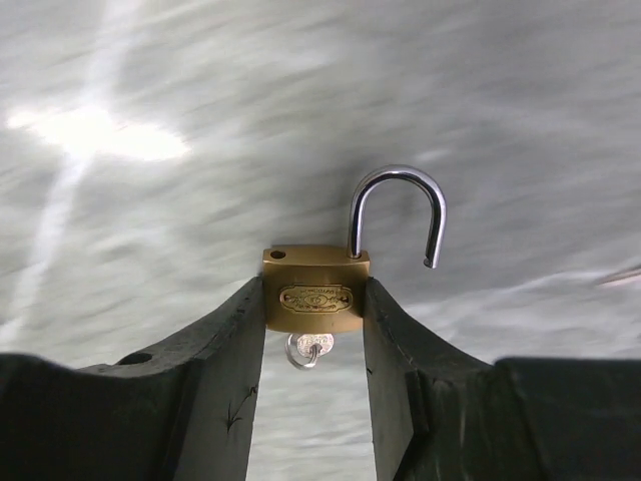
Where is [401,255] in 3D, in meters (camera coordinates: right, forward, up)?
(0.028, 0.150, -0.006)

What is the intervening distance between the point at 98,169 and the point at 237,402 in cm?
8.3

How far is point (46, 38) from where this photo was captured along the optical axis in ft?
0.336

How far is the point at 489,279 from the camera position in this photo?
16.0 cm

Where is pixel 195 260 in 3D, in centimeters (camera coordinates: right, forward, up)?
(-4.8, 14.3, -0.8)

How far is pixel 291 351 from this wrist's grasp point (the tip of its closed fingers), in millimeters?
39

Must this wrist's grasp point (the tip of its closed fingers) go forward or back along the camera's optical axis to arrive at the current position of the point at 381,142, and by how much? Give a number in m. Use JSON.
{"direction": "back", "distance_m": 0.024}

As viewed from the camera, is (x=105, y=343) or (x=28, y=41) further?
(x=105, y=343)

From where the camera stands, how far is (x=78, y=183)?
12.4cm

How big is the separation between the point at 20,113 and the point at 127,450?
0.107 m

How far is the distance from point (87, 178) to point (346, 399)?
0.482ft

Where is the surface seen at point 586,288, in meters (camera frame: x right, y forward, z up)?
(0.111, 0.167, -0.021)

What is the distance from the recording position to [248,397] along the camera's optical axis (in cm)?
10.8

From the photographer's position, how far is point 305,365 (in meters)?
0.175

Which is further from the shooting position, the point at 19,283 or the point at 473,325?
the point at 473,325

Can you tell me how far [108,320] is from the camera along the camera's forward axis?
0.154 meters

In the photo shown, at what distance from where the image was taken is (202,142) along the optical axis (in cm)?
12.1

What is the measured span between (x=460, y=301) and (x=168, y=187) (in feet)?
0.398

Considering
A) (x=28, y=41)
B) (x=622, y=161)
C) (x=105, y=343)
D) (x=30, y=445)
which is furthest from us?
(x=105, y=343)

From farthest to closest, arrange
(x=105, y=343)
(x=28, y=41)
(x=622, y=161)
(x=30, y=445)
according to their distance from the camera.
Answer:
(x=105, y=343), (x=622, y=161), (x=28, y=41), (x=30, y=445)

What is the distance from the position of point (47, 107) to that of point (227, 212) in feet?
0.193

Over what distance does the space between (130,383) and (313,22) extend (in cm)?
9.8

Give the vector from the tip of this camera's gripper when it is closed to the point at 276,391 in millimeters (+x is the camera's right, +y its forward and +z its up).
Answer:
(-19, 36, -54)

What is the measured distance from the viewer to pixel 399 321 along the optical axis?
0.100 metres

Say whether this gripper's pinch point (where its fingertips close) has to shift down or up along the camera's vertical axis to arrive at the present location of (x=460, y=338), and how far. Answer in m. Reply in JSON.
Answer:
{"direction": "down", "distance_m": 0.026}

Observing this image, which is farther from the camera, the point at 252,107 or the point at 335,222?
the point at 335,222

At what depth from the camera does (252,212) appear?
0.135 m
